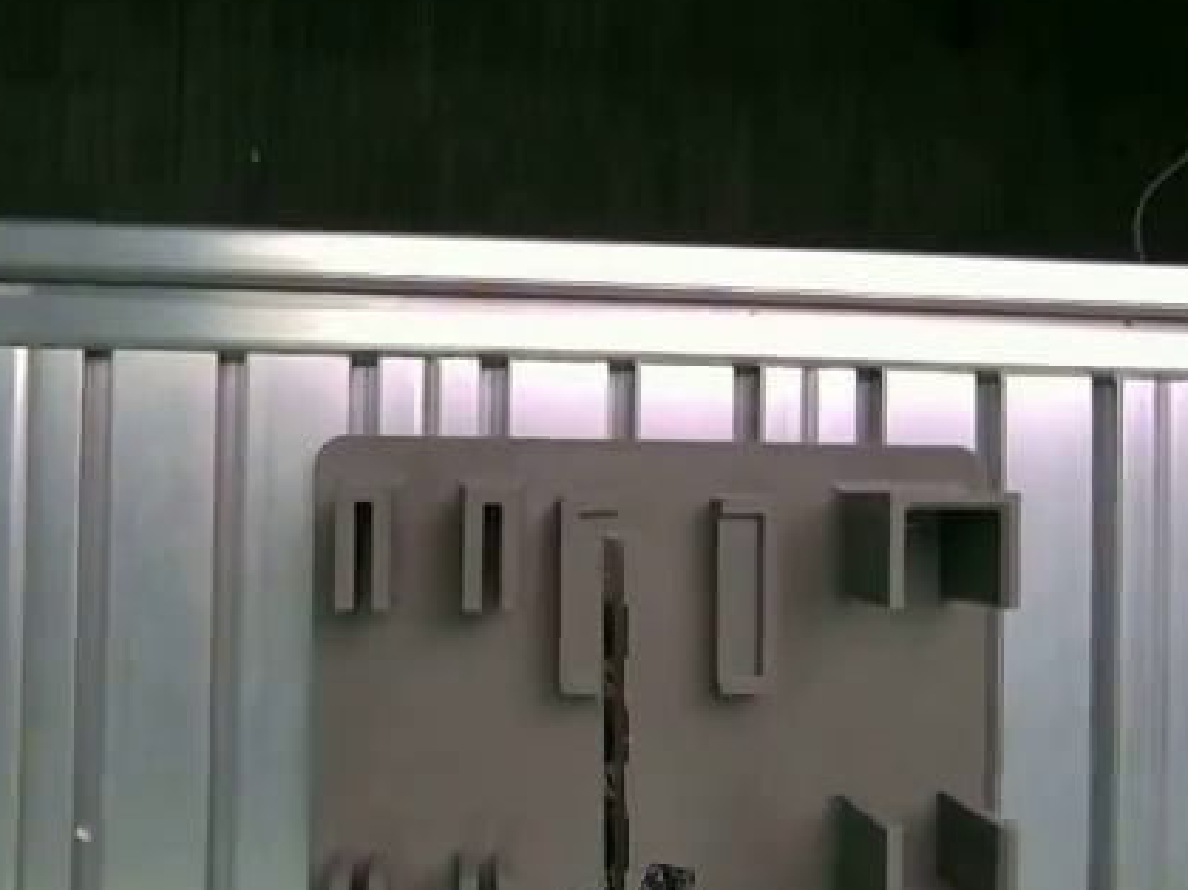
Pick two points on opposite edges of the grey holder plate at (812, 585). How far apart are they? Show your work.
Physical size ≈ 20.9 cm
Edges: (313, 737), (990, 742)
Size in pixels = sqrt((990 - 313)^2 + (742 - 737)^2) = 677 px
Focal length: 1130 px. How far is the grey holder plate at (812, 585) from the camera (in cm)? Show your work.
Distance = focal length * physical size / size in pixels = 1130 * 20.9 / 677 = 34.9 cm
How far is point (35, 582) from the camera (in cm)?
33.3
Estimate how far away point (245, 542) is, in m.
0.34
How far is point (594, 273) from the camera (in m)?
0.35
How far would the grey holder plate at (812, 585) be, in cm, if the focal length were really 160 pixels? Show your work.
Distance = focal length * physical size / size in pixels = 160 * 20.9 / 677 = 4.9 cm
